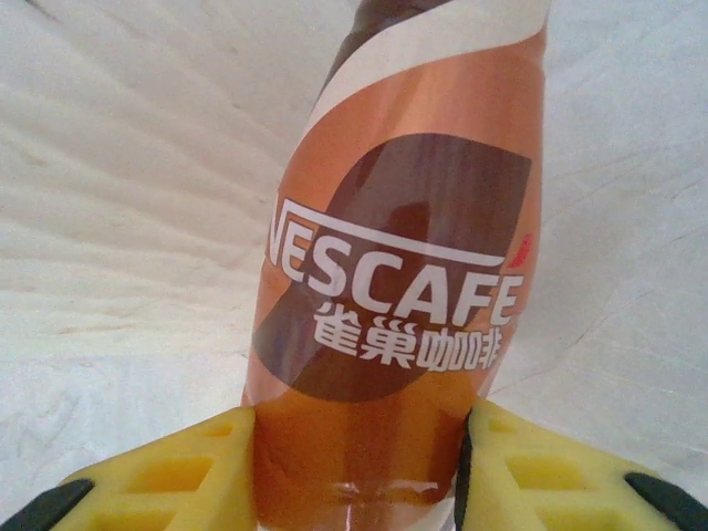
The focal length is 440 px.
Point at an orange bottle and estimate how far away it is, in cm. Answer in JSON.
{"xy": [396, 276], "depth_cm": 6.8}
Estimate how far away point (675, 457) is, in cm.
13.0
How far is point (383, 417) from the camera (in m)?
0.074
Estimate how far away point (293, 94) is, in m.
0.125
